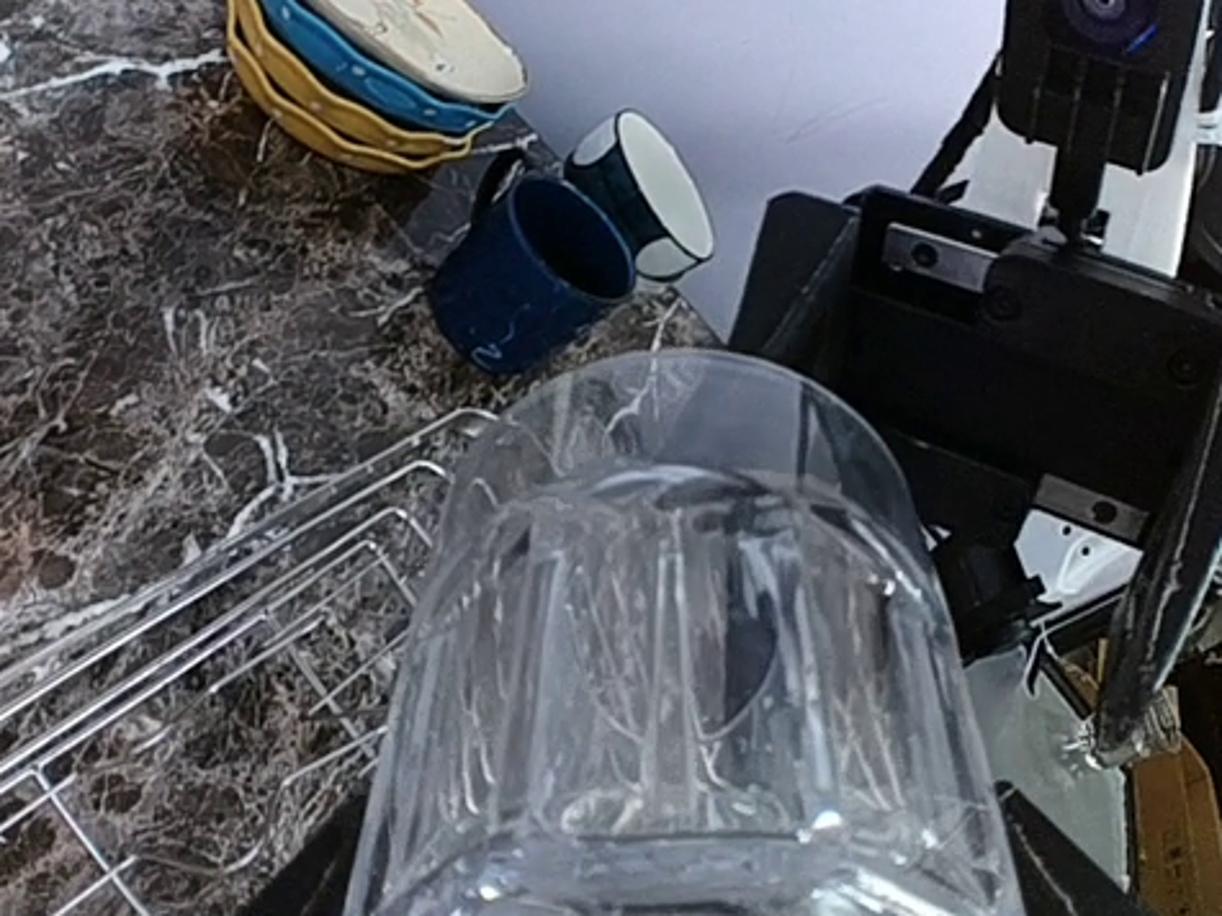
For the dish rack located at (88, 806) to end up at the dark blue mug located at (541, 266), does it shift right or left?
Right.
To get to the dish rack located at (88, 806), which way along the depth axis does the dark blue mug located at (541, 266) move, closer to the camera or farther from it?
Closer.
To bring the dish rack located at (88, 806) over to the dark blue mug located at (541, 266), does the robot need to move it down or up in the image?
Up.
With fingers that open to 20 cm, is the dark blue mug located at (541, 266) too wide for the gripper to close around it? (yes/no)
No.
